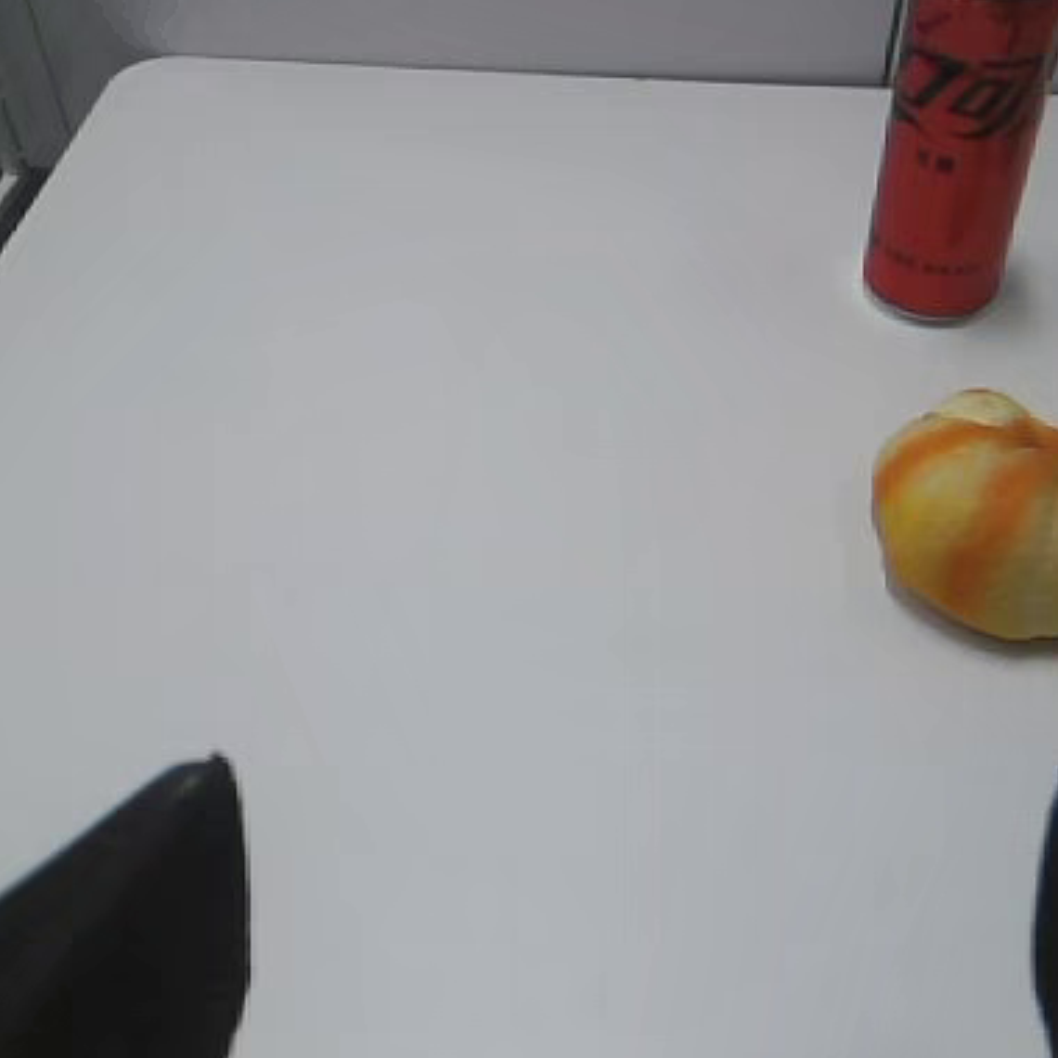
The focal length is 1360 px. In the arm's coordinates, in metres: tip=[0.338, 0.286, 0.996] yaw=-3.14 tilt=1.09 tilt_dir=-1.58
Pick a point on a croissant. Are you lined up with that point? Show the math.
Croissant: pixel (1037, 516)
Where the gripper would land if lowered straight down: below the picture
Gap right in the picture ~ 0.125 m
Gap up in the picture ~ 0.209 m
Picture right, in the arm's axes = (cos(yaw), sin(yaw)) = (cos(-3.14), sin(-3.14)) = (-1.000, -0.002)
Picture up, in the arm's axes = (-sin(yaw), cos(yaw)) = (0.002, -1.000)
Move = gap right * picture right + gap up * picture up = 0.125 * (-1.000, -0.002) + 0.209 * (0.002, -1.000) = (-0.125, -0.209) m
Target = tip + move = (0.338, 0.286) + (-0.125, -0.209) = (0.213, 0.077) m
Length of the move = sqrt((-0.125)**2 + (-0.209)**2) = 0.244 m
Lined up (within 0.02 m)? 0.244 >= 0.02, so no
